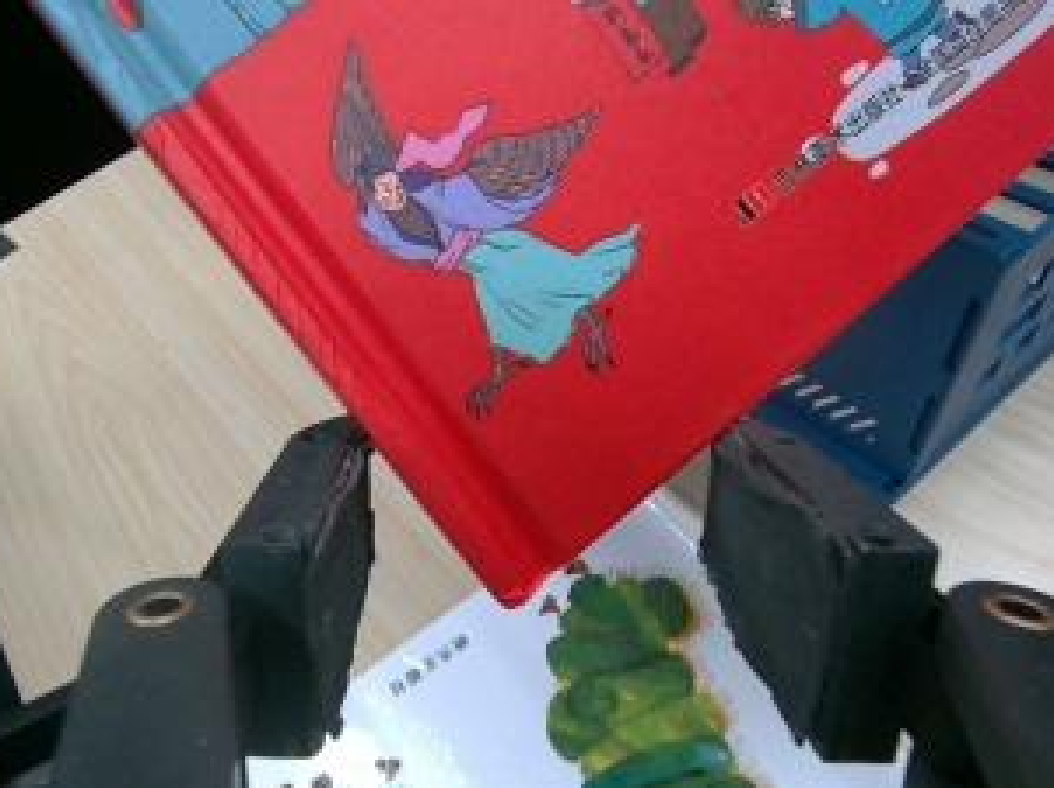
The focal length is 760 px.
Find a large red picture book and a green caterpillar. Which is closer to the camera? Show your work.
Large red picture book: at (562, 204), depth ≈ 8.7 cm
Green caterpillar: at (635, 726), depth ≈ 19.1 cm
Comparison: 8.7 < 19.1
Answer: large red picture book
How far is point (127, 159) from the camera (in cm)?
46.1
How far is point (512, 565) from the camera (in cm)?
8.6
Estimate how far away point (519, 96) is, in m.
0.086
